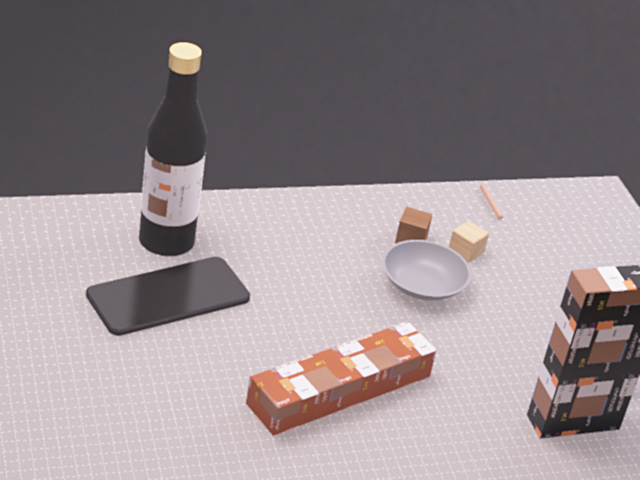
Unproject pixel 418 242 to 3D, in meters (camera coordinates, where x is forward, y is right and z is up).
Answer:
(1.604, 0.106, -0.003)

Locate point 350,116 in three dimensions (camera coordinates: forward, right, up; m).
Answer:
(3.255, 0.067, 0.270)

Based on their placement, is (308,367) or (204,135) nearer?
(308,367)

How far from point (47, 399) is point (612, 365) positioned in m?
0.522

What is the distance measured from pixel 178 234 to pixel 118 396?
0.739ft

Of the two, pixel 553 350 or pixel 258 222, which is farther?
pixel 258 222

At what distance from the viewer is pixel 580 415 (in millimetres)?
1413

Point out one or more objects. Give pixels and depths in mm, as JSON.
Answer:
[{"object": "phone", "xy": [167, 295], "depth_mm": 1498}, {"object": "block", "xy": [413, 225], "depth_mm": 1615}]

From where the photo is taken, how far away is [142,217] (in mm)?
1552

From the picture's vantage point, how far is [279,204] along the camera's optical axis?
1.663 meters

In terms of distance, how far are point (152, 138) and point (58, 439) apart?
0.327m

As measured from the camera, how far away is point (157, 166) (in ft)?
4.913

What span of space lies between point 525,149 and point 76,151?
3.184 ft

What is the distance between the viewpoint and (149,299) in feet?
4.884

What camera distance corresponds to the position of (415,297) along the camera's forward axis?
154.4 centimetres

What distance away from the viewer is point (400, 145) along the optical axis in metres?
3.191

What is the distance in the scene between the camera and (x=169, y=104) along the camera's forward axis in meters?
1.468

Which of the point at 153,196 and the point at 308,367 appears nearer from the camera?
the point at 308,367
